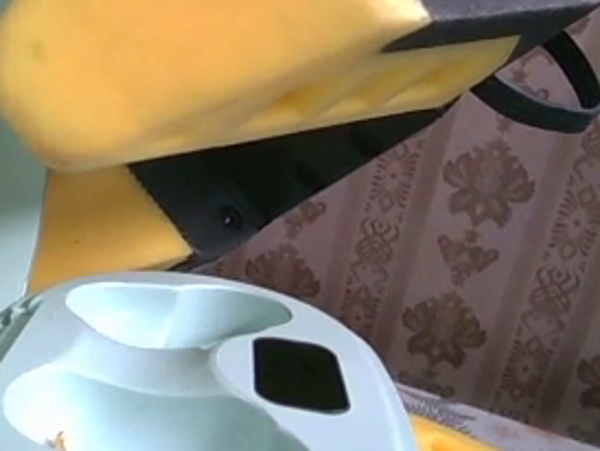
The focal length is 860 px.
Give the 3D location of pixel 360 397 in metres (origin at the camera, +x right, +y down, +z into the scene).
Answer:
(0.005, 0.015, 0.076)

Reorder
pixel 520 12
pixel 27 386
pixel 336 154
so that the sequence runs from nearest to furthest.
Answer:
pixel 27 386
pixel 520 12
pixel 336 154

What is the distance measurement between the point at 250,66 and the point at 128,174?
0.288 ft

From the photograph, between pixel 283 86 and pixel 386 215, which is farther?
pixel 386 215

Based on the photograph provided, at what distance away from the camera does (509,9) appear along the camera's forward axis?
0.294 feet

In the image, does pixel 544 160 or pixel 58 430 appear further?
pixel 544 160

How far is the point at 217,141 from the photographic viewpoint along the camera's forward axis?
0.09 meters

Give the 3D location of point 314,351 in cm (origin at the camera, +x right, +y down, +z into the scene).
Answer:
(0.1, 1.2, 8.4)

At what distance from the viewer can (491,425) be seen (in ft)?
2.24

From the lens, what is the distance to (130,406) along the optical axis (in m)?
0.07

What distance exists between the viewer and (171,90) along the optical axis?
0.258 feet

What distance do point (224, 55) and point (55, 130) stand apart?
0.057 feet

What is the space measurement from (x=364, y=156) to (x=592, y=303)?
0.60m

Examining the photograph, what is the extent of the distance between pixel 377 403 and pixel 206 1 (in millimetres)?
39

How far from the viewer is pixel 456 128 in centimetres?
68.1

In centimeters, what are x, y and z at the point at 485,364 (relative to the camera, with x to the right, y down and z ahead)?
(15.0, 11.4, 75.5)

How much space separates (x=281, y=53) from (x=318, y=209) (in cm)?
65.5

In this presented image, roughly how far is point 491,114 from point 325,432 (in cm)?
62.7

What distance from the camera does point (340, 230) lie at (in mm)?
736

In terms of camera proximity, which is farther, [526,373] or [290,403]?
[526,373]

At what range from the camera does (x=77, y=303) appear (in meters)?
0.09

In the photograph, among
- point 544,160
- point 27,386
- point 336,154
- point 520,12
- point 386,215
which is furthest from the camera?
point 386,215

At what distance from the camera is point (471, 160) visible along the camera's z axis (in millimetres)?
688
